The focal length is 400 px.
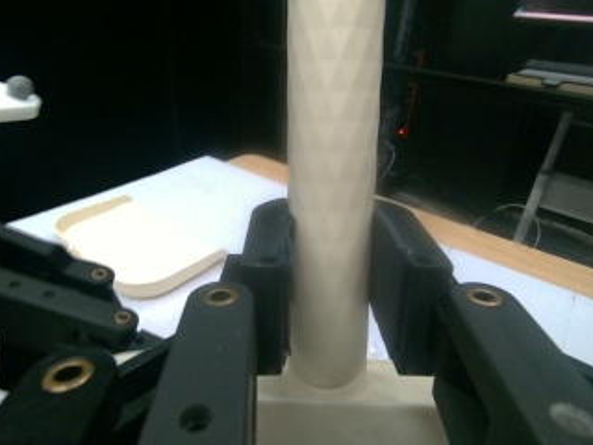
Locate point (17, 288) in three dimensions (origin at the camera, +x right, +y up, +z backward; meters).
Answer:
(-0.076, -0.018, -0.108)

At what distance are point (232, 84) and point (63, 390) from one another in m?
1.472

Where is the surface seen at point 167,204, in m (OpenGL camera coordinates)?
(-0.158, 0.022, -0.493)

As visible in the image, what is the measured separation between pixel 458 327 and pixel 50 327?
0.104 meters

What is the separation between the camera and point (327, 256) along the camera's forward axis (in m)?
0.090

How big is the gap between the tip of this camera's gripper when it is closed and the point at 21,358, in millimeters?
110

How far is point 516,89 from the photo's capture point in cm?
98.0

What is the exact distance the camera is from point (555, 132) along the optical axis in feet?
4.668

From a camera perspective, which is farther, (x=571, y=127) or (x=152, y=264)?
(x=571, y=127)

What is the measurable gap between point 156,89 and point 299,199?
120.5 cm

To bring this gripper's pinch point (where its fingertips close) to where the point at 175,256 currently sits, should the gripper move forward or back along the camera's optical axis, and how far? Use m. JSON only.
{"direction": "forward", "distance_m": 0.284}

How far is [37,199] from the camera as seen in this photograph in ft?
3.081

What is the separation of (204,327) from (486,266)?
40.7 centimetres

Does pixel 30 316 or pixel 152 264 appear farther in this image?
pixel 152 264

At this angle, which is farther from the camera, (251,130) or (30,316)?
(251,130)

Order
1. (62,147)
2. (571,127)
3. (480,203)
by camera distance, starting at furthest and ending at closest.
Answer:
(480,203) > (571,127) > (62,147)

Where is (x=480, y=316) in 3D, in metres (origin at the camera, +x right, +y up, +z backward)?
(0.030, -0.015, -0.066)

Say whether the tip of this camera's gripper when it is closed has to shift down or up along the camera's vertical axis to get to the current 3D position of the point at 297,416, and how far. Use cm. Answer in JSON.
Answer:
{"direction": "down", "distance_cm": 3.8}

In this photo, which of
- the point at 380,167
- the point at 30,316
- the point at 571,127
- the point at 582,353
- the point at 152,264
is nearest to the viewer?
the point at 30,316

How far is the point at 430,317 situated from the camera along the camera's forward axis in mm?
77

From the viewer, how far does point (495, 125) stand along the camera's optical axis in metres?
1.599

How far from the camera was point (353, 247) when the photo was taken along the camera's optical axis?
91 mm

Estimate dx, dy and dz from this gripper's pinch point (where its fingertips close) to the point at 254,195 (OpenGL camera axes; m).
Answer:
(-0.063, 0.041, -0.413)

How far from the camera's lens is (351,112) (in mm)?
84

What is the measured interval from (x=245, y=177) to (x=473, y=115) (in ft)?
4.647

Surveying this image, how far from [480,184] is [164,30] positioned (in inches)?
53.25

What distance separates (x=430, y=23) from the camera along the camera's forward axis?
5.239ft
